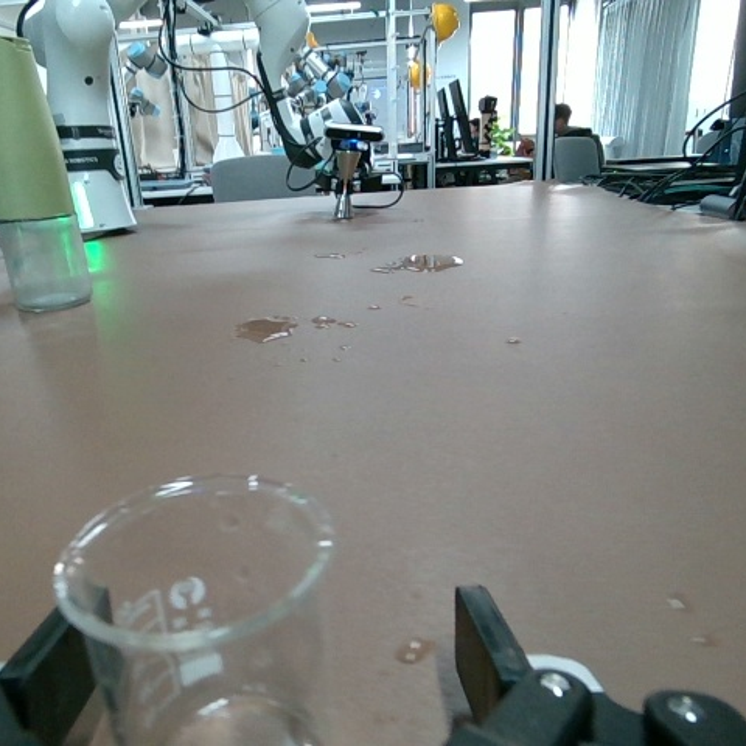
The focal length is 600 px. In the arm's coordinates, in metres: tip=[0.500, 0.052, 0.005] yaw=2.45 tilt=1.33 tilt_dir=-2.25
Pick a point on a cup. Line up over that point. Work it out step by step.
Cup: at (187, 583)
Spot straight below the gripper: (281, 603)
Gap right in the image ≈ -0.026 m
Gap up in the image ≈ 0.005 m
Image right, in the arm's axes = (cos(yaw), sin(yaw)) = (cos(2.45), sin(2.45)) = (-0.770, 0.638)
Image up, in the arm's axes = (-sin(yaw), cos(yaw)) = (-0.638, -0.770)
Move = gap right × image right + gap up × image up = -0.026 × (-0.770, 0.638) + 0.005 × (-0.638, -0.770) = (0.017, -0.020) m
Target = tip + move = (0.500, 0.052) + (0.017, -0.020) = (0.517, 0.032) m
Length of the move = √(0.017² + (-0.020)²) = 0.026 m
Lined up already (within 0.02 m)? 0.026 ≥ 0.02, so no
